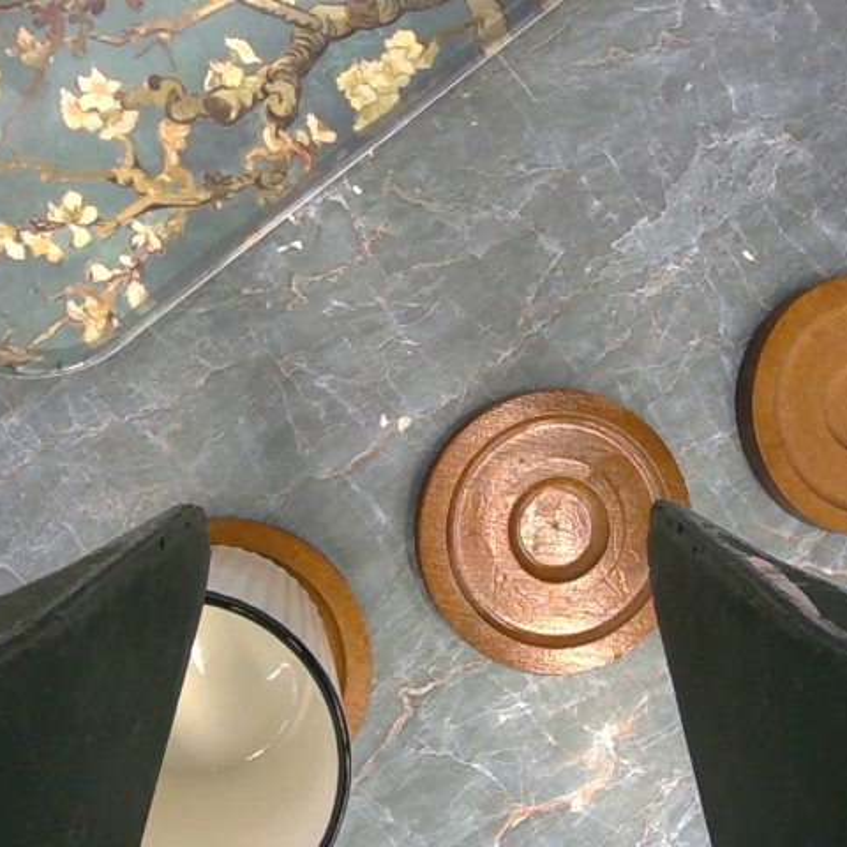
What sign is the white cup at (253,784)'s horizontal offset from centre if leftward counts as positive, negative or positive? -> positive
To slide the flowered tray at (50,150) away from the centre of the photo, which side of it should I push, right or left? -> right
